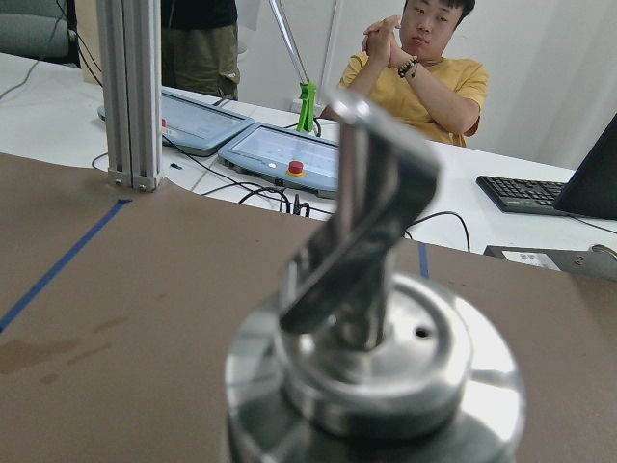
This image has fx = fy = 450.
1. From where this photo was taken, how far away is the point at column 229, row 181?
0.869 m
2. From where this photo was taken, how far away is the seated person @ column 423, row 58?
1.469 m
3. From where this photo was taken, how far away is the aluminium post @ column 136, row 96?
0.527 m
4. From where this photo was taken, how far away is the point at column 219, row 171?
0.898 m
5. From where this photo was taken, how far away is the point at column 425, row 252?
0.599 m
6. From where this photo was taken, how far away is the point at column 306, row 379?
0.136 m
